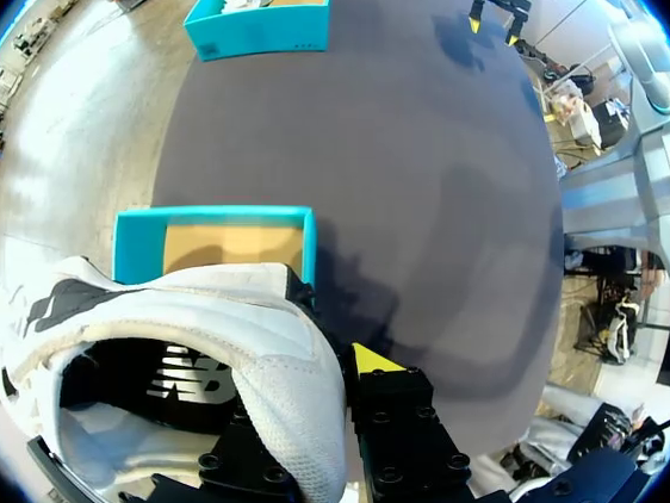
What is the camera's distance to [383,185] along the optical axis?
1.424 ft

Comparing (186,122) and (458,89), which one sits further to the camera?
(458,89)

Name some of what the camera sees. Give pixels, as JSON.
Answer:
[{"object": "white shoe", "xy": [212, 316]}]

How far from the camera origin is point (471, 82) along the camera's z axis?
457mm

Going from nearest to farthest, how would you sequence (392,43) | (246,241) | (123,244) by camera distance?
(123,244) < (246,241) < (392,43)

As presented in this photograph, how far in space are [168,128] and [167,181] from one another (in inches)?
5.19

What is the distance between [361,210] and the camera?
0.430 metres

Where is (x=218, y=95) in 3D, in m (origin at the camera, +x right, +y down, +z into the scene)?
(-0.247, -0.329, 0.419)

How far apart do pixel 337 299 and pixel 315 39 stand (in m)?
0.536

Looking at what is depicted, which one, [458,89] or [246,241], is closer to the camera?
[246,241]

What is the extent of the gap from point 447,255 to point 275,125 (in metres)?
0.405

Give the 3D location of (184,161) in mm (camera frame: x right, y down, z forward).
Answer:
(-298, -177, 411)

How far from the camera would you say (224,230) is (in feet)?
1.332

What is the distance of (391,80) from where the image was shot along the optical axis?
443mm

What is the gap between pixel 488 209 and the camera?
1.468 ft

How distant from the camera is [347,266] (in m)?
0.426

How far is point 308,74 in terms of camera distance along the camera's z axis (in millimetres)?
432

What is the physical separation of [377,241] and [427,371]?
27.4cm
